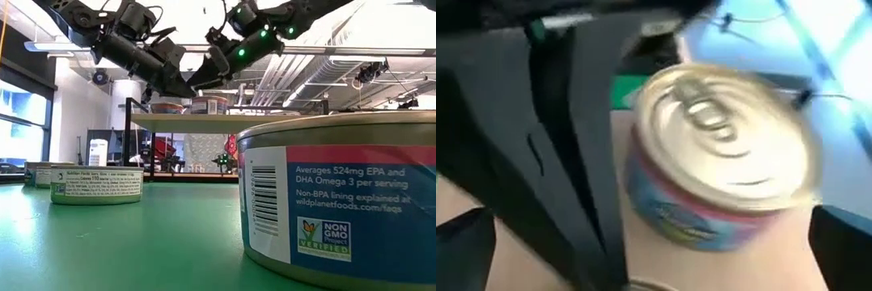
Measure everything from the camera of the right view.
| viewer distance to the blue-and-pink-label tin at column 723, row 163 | 0.182 m |
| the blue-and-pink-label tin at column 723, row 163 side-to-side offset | 0.034 m right |
